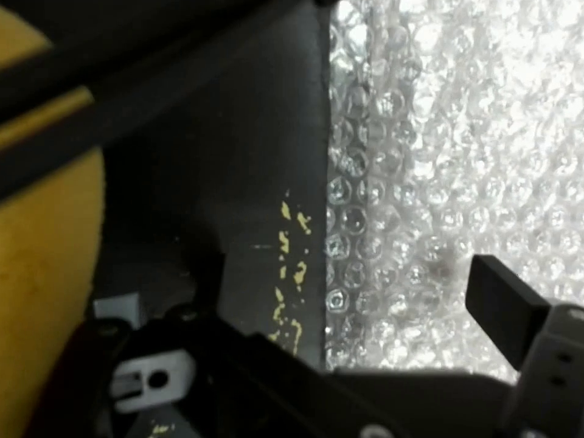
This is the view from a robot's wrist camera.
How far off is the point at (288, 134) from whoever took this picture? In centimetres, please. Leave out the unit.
16.5
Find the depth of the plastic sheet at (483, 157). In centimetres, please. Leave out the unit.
17.3
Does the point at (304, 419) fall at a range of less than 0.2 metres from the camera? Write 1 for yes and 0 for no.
1
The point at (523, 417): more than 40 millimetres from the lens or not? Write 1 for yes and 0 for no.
1
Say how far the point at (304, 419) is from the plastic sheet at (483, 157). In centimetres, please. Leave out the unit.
13.3
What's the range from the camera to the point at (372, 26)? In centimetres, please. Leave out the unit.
15.9
